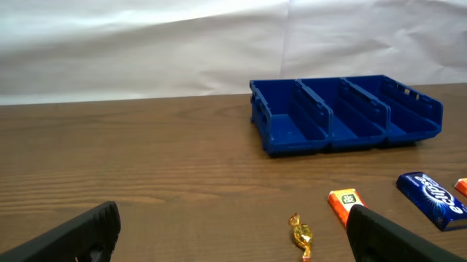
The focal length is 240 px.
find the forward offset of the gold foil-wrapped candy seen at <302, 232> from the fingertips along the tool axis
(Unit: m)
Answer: The gripper's remaining advance to be level with the gold foil-wrapped candy seen at <302, 232> is 0.118 metres.
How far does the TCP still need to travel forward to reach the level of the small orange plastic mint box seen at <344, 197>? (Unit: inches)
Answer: Along the tool axis, the small orange plastic mint box seen at <344, 197> sits beyond the tool tip by 6.7 inches.
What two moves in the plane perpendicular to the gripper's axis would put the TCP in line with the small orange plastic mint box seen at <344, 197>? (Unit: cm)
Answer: The in-plane displacement from the gripper axis to the small orange plastic mint box seen at <344, 197> amounts to 13.8 centimetres to the right and 13.5 centimetres down.
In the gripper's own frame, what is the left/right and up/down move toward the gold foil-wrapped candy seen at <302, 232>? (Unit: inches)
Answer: Aligning the claw with the gold foil-wrapped candy seen at <302, 232> in the gripper's frame takes 2.9 inches to the right and 5.6 inches down.
